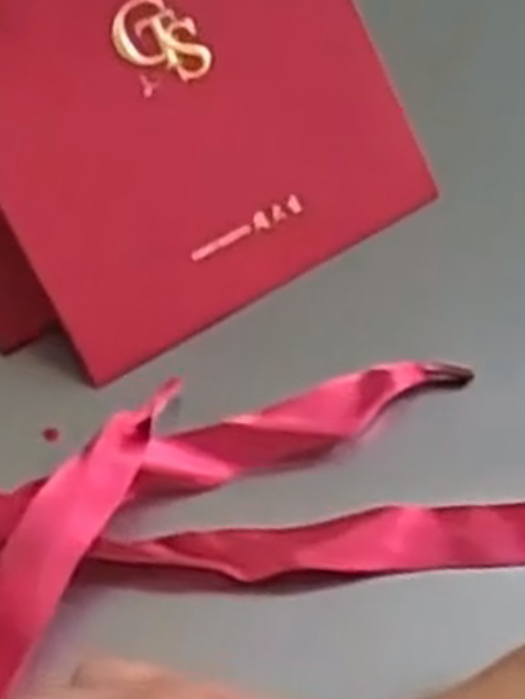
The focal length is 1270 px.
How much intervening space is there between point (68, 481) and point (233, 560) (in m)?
0.052

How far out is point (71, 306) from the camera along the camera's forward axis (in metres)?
0.404

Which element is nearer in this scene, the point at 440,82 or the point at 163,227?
the point at 163,227

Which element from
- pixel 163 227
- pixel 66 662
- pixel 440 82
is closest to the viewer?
pixel 66 662

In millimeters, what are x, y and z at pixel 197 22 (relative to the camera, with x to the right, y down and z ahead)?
(-21, -106, 415)

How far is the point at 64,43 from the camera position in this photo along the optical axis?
1.314 ft

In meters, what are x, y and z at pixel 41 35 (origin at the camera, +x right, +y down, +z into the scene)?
(-0.067, -0.097, 0.398)

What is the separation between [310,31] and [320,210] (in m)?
0.060

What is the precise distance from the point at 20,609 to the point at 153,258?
0.119 m

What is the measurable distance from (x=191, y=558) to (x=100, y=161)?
0.422 feet

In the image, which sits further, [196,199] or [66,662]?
[196,199]

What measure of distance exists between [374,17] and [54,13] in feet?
0.848

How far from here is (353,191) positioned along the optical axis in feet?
1.430

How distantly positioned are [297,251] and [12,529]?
0.136 meters

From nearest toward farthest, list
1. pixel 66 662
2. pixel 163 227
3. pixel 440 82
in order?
pixel 66 662 < pixel 163 227 < pixel 440 82

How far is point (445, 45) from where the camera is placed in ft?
2.079

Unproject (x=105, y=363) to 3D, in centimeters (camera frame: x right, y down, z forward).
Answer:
(-4.9, 0.4, 41.0)

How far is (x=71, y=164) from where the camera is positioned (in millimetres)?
403

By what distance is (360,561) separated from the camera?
366 millimetres

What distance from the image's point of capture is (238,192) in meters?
0.424

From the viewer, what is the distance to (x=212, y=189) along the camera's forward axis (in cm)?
42.0

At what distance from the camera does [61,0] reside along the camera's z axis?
1.304ft
